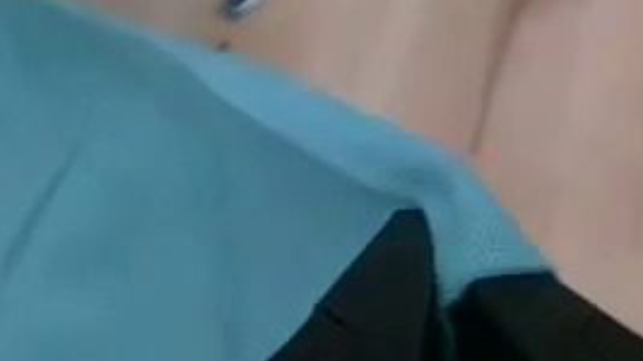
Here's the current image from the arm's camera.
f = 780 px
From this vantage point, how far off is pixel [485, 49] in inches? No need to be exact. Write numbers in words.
fifteen inches

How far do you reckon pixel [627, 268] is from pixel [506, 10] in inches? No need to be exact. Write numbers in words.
six inches

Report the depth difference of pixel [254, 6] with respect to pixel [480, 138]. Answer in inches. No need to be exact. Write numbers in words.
two inches

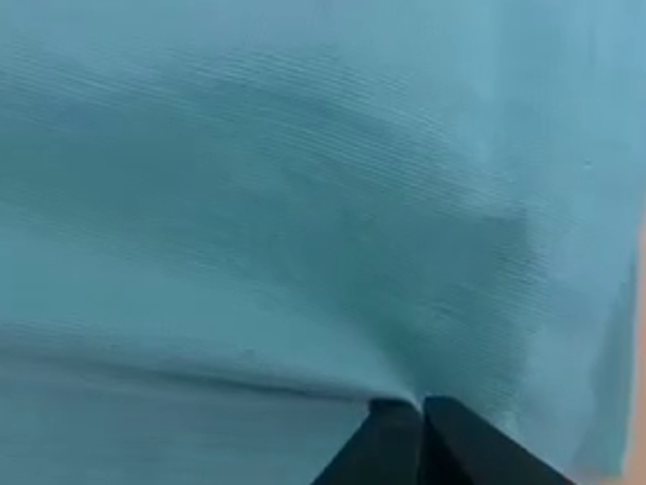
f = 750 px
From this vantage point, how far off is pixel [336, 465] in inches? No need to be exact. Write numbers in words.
three inches

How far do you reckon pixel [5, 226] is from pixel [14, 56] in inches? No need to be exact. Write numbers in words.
one inch

